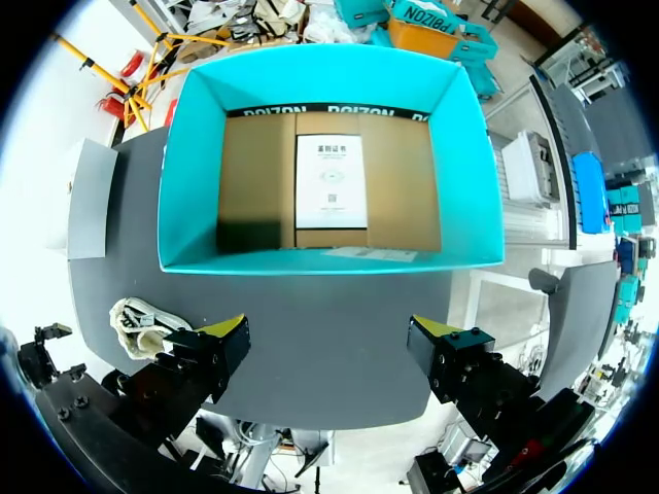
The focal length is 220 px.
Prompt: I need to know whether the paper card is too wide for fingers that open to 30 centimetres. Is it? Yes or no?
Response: no

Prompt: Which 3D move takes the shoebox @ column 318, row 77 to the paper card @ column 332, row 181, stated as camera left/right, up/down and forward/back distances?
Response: right: 2.0 centimetres, down: 14.4 centimetres, forward: 9.3 centimetres

